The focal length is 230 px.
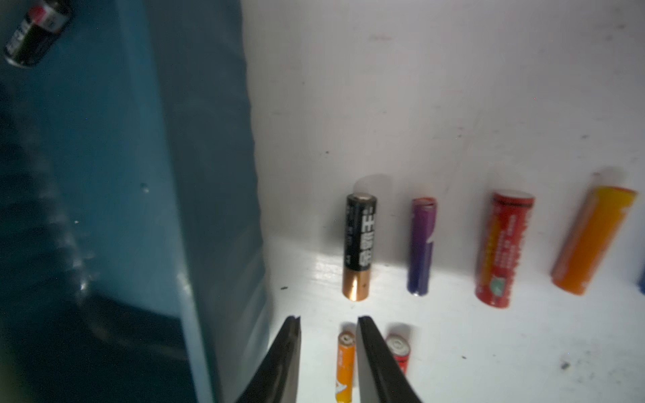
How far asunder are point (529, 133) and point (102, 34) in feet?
0.63

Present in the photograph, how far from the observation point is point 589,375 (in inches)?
4.38

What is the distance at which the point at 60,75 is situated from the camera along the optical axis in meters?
0.12

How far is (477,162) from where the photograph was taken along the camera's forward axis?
9.6cm

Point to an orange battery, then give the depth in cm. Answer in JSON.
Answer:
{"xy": [345, 363], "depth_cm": 12.4}

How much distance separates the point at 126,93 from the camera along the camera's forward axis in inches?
4.43

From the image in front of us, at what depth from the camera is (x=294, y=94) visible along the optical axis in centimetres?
10.1

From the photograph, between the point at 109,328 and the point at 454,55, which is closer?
the point at 454,55

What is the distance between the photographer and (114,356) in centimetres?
15.1

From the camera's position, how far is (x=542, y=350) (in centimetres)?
11.2

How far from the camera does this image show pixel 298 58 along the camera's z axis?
0.10 m

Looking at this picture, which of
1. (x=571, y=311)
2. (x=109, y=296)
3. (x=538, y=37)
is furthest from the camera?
(x=109, y=296)

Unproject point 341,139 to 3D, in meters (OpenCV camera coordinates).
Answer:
(0.009, -0.026, 0.103)

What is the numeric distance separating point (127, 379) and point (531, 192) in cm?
24.2

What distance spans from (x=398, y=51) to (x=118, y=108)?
13.8cm

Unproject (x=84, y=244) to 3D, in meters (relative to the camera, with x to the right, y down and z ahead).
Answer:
(-0.153, 0.027, 0.145)

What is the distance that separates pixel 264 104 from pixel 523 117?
0.353 ft

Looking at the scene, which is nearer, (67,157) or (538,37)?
(538,37)
